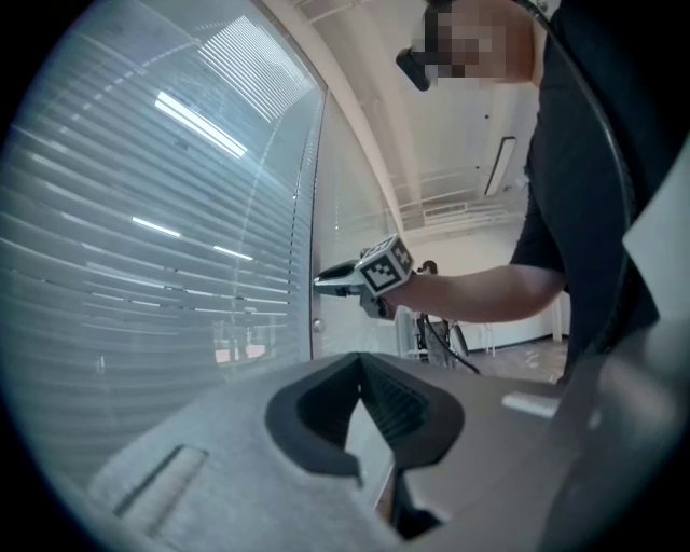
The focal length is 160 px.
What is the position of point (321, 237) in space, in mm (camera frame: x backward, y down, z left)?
(-470, -106, 82)

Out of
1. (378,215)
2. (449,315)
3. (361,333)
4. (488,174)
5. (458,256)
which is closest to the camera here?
(449,315)

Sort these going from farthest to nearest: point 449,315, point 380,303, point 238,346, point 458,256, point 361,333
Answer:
point 458,256, point 361,333, point 380,303, point 449,315, point 238,346

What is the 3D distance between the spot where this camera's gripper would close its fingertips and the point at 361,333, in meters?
0.55

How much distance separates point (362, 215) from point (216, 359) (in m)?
0.86

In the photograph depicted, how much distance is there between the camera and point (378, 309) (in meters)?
0.32

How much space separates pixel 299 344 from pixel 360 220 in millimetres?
676

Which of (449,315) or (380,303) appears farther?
(380,303)

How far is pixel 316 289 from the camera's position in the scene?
1.219 ft

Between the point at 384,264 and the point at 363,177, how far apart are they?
1.01 meters

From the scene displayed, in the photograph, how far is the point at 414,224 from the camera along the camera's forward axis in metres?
3.36

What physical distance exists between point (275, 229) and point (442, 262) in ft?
11.68

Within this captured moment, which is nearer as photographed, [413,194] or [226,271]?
[226,271]

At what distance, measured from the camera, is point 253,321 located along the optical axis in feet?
0.82

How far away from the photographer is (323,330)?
0.36 meters

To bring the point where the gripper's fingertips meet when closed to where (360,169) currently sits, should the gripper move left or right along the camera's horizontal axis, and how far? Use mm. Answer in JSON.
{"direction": "right", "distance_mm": 64}

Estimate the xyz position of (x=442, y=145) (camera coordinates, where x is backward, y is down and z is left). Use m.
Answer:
(-1.851, -1.913, -1.378)

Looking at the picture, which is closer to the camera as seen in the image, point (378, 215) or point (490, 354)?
point (378, 215)

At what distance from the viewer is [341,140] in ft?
2.39

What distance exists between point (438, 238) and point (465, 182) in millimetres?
1307

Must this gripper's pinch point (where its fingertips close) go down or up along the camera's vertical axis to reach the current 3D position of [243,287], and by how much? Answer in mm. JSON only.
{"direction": "up", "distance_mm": 30}

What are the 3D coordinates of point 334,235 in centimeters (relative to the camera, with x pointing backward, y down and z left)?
(-54.8, -13.0, 5.1)

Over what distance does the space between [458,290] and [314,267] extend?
0.30 meters

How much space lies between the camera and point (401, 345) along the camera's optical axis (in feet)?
4.33

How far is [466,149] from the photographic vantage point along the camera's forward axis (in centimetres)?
181.6

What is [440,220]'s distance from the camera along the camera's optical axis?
2.78 metres

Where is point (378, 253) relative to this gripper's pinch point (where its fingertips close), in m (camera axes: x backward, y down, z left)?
(-0.135, -0.083, -0.037)
